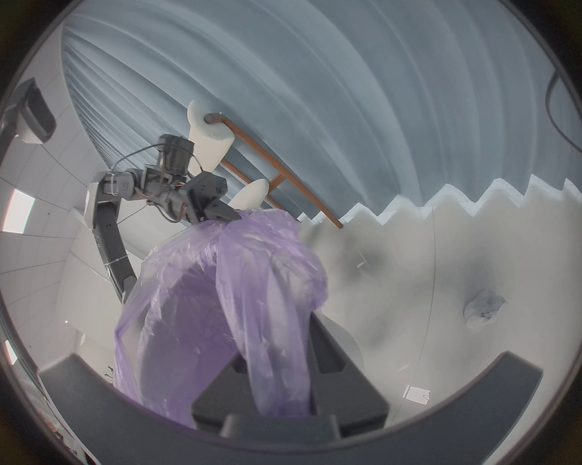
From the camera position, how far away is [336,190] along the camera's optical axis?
26.10 inches

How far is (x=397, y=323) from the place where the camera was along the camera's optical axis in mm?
357

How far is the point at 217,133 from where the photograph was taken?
364 millimetres

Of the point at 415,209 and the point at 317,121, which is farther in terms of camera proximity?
the point at 415,209

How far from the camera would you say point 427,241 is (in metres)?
0.412

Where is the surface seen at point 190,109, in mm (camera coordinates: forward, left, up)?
(310, 273, 338)

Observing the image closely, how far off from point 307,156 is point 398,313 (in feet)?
2.015

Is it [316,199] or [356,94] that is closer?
[356,94]

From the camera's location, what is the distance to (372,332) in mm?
394

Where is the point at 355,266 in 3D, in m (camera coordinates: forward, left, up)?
(0.579, -0.255, -0.131)

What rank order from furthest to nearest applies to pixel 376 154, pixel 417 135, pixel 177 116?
pixel 177 116 > pixel 376 154 > pixel 417 135

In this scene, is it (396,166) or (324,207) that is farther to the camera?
(324,207)

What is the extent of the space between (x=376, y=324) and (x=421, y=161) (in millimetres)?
504

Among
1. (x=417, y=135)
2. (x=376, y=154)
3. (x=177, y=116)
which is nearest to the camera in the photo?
(x=417, y=135)

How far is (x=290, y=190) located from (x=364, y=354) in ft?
2.449

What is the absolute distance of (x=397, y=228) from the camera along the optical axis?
0.524 meters

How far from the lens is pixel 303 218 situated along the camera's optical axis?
100.9 cm

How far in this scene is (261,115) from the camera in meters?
0.443

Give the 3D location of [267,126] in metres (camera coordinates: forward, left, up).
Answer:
(0.470, 0.078, 0.363)

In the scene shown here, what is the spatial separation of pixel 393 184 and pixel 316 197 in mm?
309

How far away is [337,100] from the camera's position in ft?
1.108

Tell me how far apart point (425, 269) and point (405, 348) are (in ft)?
0.783

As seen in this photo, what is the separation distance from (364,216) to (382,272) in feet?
0.940
